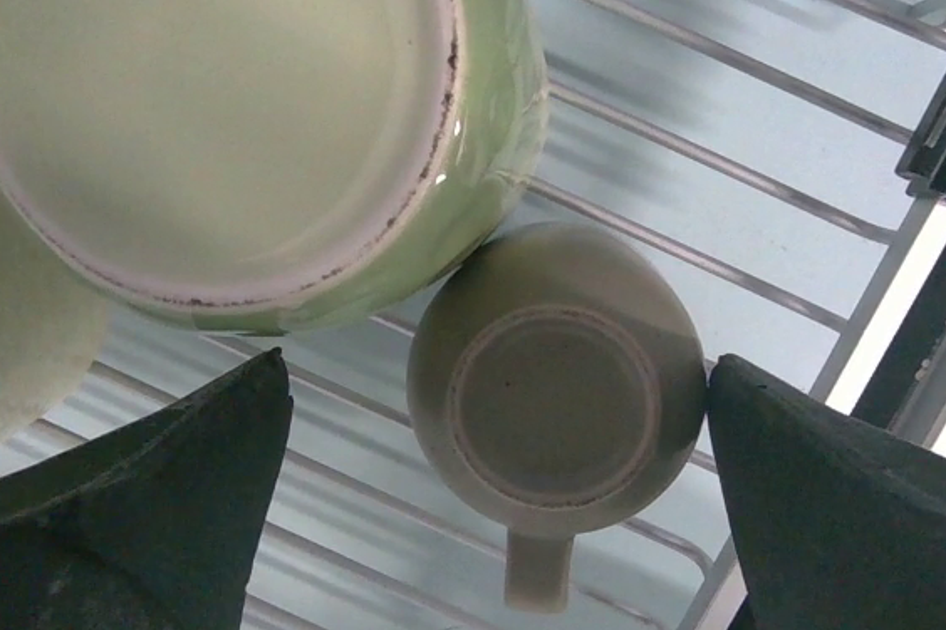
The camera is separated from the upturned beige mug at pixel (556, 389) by 127 millimetres.
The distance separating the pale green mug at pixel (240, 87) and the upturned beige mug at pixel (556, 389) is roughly 70 millimetres.
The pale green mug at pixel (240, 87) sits 94 millimetres from the camera.
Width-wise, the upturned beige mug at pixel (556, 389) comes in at 55 millimetres.
